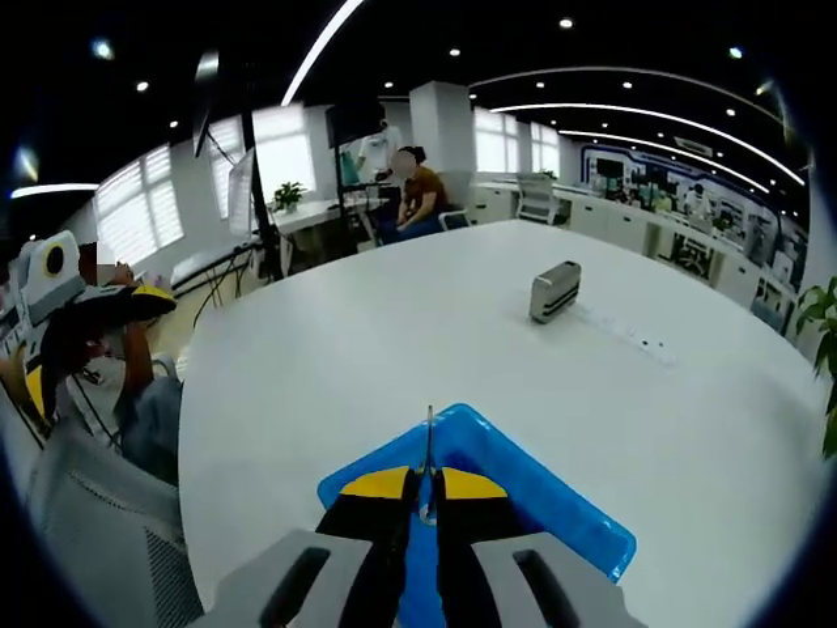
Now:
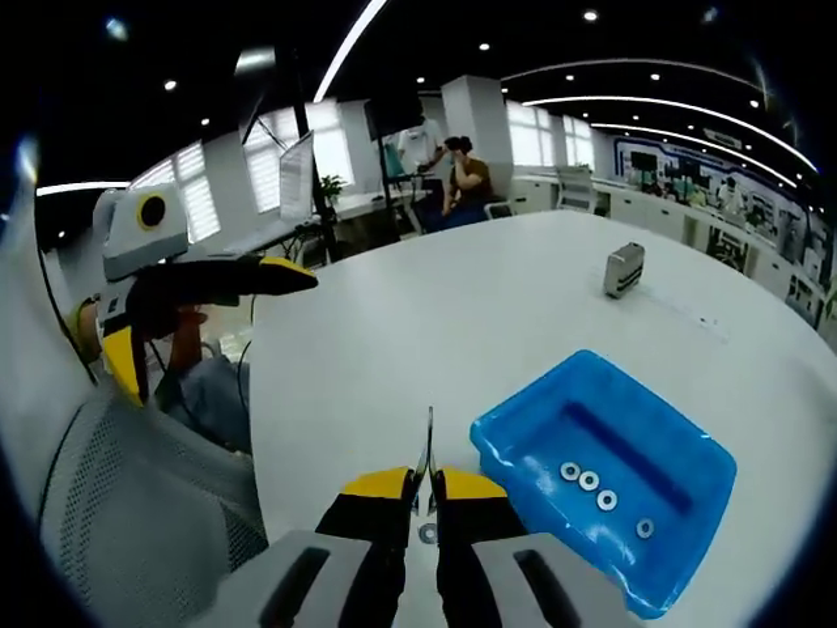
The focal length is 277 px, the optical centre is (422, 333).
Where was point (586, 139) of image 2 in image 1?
[553, 146]
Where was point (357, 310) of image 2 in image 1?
[277, 338]
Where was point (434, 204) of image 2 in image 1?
[390, 213]
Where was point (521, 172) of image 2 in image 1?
[483, 178]
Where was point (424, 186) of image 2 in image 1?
[381, 194]
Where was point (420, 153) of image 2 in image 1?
[379, 161]
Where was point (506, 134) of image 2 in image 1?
[471, 140]
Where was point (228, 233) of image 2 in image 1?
[191, 240]
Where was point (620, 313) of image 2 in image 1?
[546, 340]
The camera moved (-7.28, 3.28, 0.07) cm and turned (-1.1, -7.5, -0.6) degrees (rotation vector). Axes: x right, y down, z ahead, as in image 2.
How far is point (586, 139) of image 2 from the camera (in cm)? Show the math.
Match in image 1: (553, 146)
Lens distortion: too large to triangulate
Depth ≈ 437.4 cm
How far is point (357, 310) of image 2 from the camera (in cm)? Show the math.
Match in image 1: (277, 338)
Lens distortion: too large to triangulate
Depth ≈ 40.8 cm
